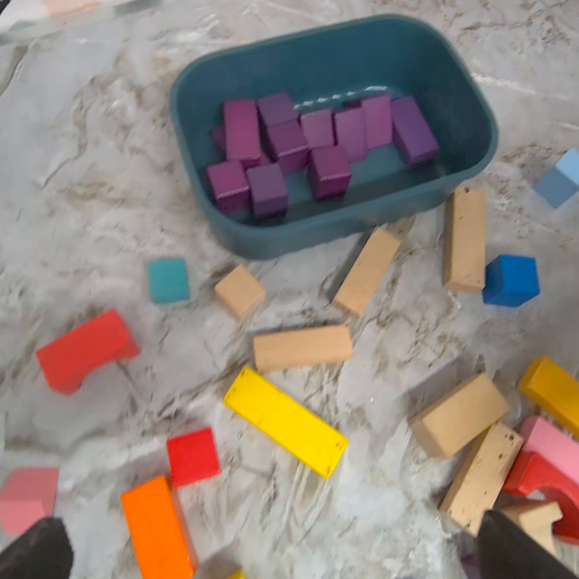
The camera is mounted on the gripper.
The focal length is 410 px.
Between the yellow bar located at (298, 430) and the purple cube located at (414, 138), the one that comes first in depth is the yellow bar.
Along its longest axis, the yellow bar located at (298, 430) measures 3.5 inches.
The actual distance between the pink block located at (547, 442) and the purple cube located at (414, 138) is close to 10.1 inches.
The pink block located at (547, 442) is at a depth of 11.5 inches.
